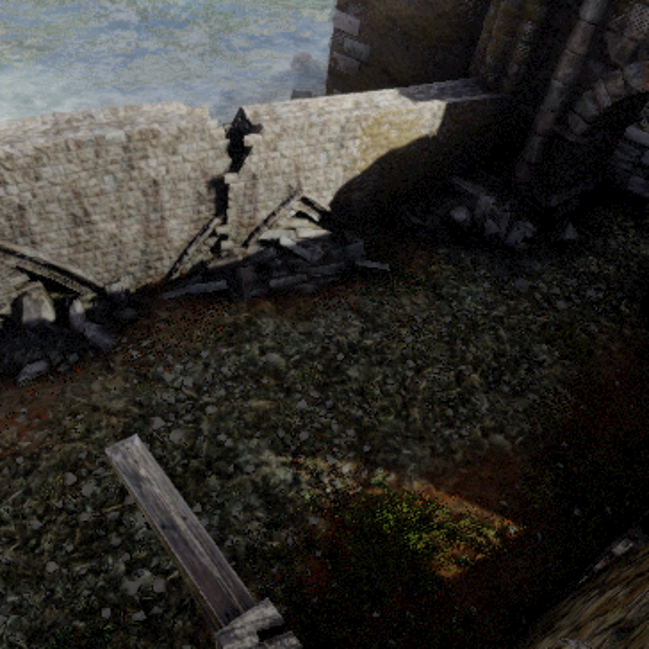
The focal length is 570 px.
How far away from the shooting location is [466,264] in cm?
1152

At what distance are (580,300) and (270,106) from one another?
6.83 meters

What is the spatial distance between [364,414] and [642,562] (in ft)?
16.9

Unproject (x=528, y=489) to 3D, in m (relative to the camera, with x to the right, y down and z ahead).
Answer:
(3.09, 2.50, 8.23)

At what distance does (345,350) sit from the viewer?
32.3 feet

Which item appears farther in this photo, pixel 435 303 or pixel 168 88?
pixel 168 88

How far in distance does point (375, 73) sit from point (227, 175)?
6487mm

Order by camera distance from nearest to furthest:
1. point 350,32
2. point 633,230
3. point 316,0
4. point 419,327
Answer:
1. point 419,327
2. point 633,230
3. point 350,32
4. point 316,0

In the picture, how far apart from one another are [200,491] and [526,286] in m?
7.34

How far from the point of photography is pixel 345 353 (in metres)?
9.80

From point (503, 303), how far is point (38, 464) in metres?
8.32

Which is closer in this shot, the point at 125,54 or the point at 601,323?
the point at 601,323

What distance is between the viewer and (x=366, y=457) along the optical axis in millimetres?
8501

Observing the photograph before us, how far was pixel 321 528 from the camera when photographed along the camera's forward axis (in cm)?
772

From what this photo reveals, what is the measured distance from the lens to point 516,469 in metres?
8.52

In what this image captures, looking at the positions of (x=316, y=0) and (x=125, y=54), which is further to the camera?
(x=316, y=0)

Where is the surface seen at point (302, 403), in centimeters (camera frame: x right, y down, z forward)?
(-33, 130, 903)

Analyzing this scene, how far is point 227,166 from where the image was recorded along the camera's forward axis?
9959 mm

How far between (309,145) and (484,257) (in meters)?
4.12

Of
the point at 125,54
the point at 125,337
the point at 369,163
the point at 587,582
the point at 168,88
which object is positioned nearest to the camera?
the point at 587,582

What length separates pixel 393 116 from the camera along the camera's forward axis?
10.6 metres

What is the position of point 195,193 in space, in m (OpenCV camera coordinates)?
(-2.14, -2.15, 10.00)

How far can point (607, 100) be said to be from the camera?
1038 centimetres
